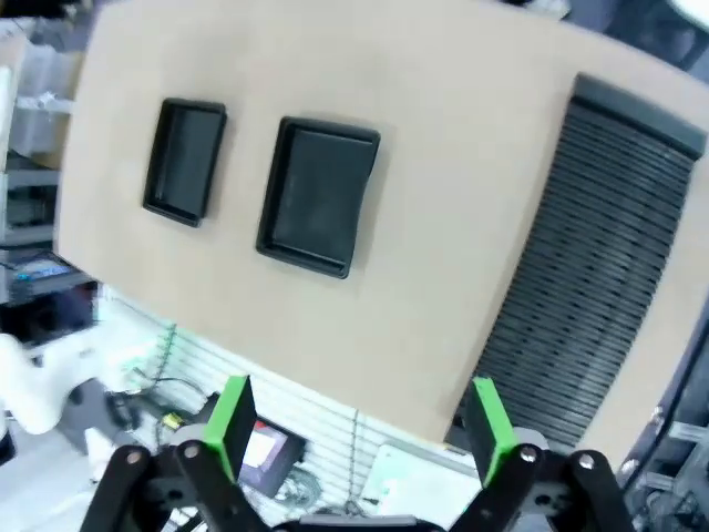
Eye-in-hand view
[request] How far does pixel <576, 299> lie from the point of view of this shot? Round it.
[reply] 42 cm
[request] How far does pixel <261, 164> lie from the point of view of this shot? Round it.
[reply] 54 cm
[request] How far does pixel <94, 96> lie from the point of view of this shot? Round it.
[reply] 64 cm
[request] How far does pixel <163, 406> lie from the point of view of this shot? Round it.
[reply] 89 cm
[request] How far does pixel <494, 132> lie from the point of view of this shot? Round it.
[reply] 44 cm
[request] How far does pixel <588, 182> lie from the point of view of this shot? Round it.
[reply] 39 cm
